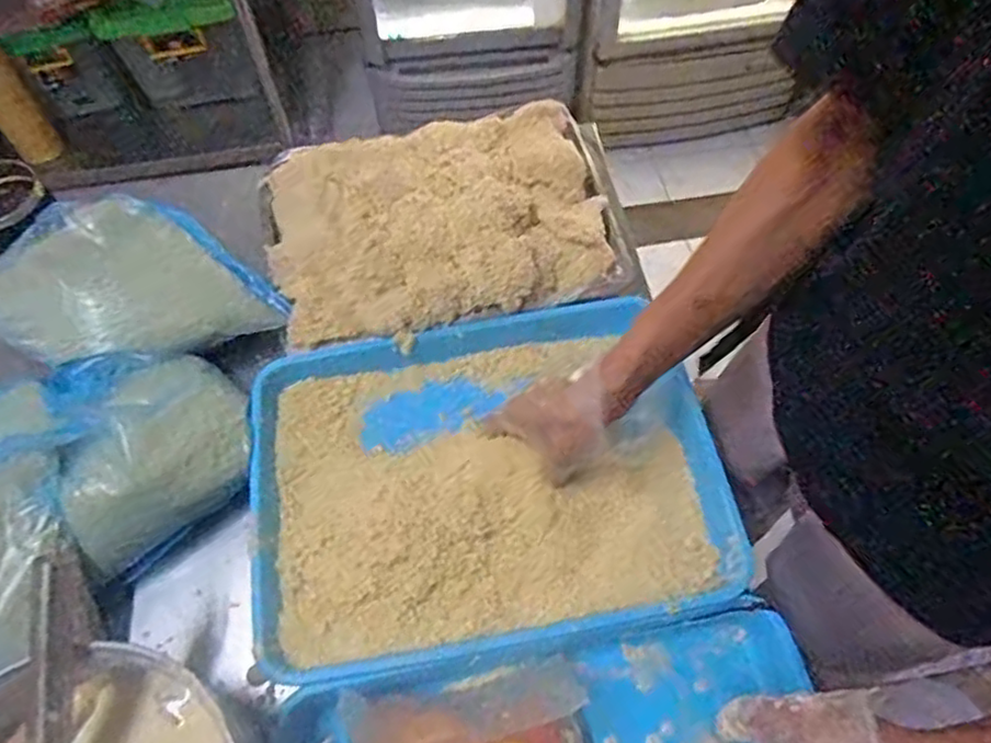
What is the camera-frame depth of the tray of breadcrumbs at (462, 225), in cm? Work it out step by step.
Opposite edges: (267, 263), (602, 198)
True span parallel to the image plane ≈ 36.4 cm
Apparent span = √((602 - 267)² + (263 - 198)²) = 341 px
Focal length ≈ 690 px
Depth = focal length × true span / apparent span = 690 × 36.4 / 341 = 73.7 cm
